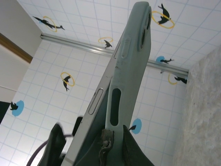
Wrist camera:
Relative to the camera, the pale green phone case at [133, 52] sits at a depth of 100 millimeters.
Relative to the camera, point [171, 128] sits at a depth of 721 millimeters.
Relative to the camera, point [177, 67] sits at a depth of 784 millimeters.
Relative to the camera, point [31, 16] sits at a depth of 760 millimeters.
